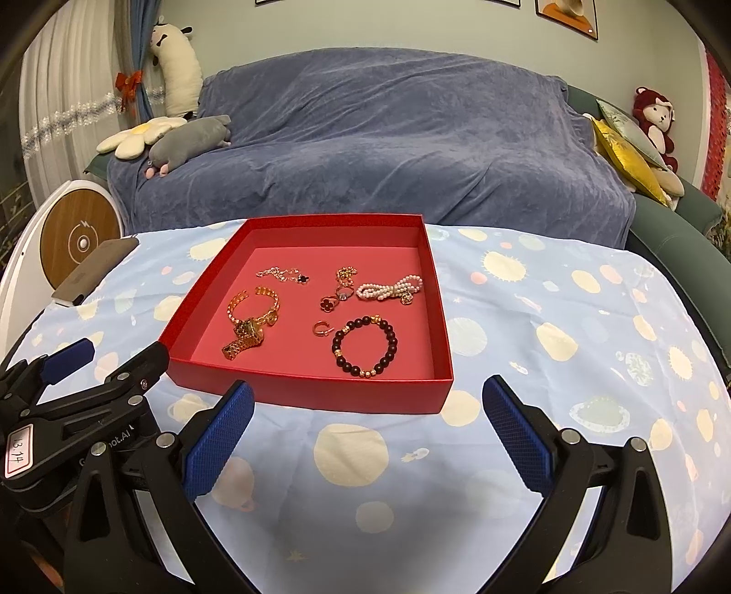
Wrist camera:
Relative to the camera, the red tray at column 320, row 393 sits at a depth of 18.5 cm.
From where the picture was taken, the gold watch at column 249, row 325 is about 25.6 cm away.
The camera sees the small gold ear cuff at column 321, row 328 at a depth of 27.2 cm.
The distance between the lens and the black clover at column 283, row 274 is 33.8 cm.
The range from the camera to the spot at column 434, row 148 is 84.6 cm.
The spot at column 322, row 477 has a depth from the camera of 16.4 cm.
